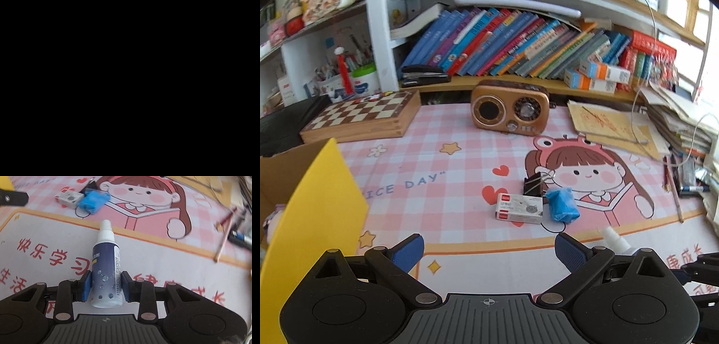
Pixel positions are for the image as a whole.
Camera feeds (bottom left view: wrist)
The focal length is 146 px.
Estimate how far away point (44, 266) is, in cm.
19.2
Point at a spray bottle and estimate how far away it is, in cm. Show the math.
Location: (105, 266)
Opposite edges: (92, 264), (120, 263)
Apparent span = √((120 − 92)² + (264 − 263)²) = 28 px
Physical span ≈ 2.7 cm
Depth = focal length × physical span ÷ apparent span = 146 × 2.7 ÷ 28 = 14.1 cm
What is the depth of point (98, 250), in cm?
14.4
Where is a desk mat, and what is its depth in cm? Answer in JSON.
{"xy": [37, 235], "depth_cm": 22.9}
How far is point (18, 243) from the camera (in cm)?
22.2
